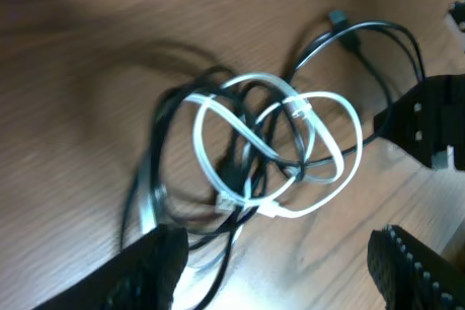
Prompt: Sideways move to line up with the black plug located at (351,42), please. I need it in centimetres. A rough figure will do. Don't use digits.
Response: Right seven centimetres.

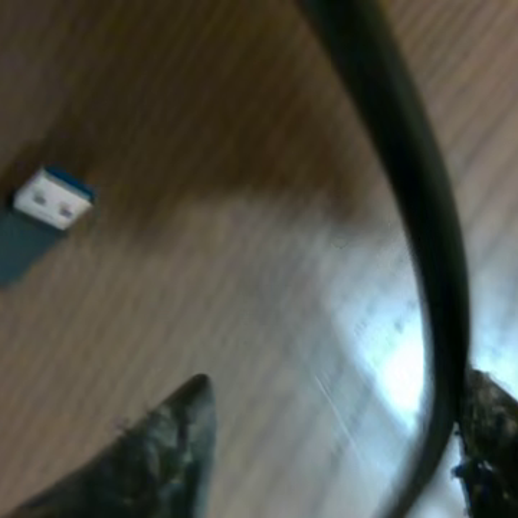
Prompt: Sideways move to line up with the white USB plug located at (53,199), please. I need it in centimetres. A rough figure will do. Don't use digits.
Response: Left seven centimetres.

